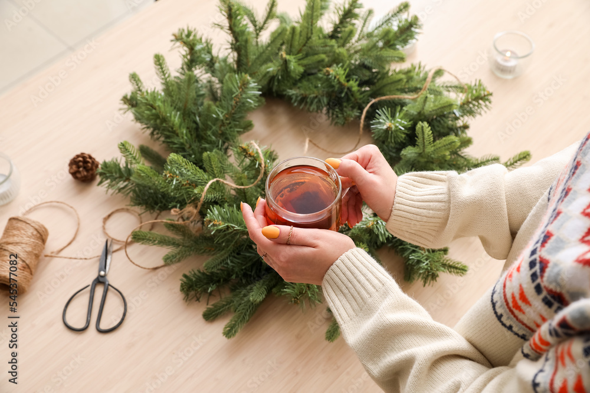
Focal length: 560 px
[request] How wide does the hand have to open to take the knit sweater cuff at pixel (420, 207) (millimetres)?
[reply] About 83 millimetres.
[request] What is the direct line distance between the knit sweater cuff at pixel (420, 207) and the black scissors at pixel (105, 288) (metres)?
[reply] Approximately 0.412 metres.
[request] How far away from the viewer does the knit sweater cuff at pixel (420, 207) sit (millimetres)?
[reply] The camera is 631 millimetres from the knit sweater cuff at pixel (420, 207).
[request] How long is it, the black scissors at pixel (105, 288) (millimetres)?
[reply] It's 120 millimetres long.
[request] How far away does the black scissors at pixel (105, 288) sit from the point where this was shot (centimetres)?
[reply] Maybe 72.7 centimetres.
